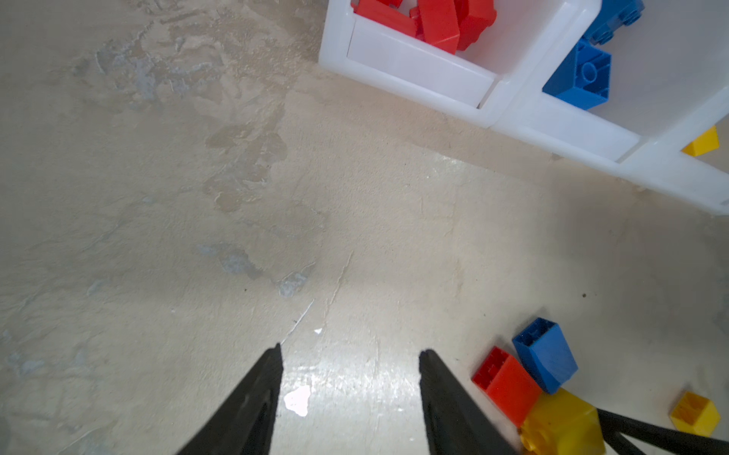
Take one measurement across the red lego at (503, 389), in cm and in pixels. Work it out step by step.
Physical size ≈ 3.2 cm
Edges: (492, 401), (525, 369)
Size in pixels = √((525 − 492)² + (401 − 369)²) = 46 px
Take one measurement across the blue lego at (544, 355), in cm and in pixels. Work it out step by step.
Physical size ≈ 3.6 cm
Edges: (527, 370), (565, 339)
Size in pixels = √((565 − 527)² + (370 − 339)²) = 49 px
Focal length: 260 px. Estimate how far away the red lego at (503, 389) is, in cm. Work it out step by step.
Depth = focal length × physical size / size in pixels = 260 × 3.2 / 46 = 18.1 cm
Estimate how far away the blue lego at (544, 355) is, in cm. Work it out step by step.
Depth = focal length × physical size / size in pixels = 260 × 3.6 / 49 = 19.1 cm
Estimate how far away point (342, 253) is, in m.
0.175
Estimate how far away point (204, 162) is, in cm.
15.9
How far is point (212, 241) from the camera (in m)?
0.157
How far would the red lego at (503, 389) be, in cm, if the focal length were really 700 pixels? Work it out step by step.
Depth = focal length × physical size / size in pixels = 700 × 3.2 / 46 = 48.7 cm
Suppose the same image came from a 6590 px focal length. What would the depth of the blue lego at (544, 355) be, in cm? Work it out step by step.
Depth = focal length × physical size / size in pixels = 6590 × 3.6 / 49 = 484.2 cm
